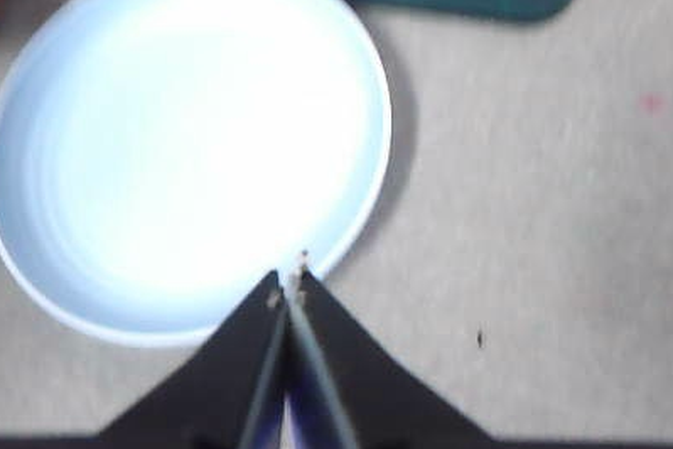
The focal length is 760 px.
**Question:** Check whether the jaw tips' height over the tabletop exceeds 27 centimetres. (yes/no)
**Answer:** No

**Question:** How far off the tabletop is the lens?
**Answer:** 33.5 centimetres

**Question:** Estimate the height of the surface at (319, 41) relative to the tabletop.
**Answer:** 0.0 centimetres

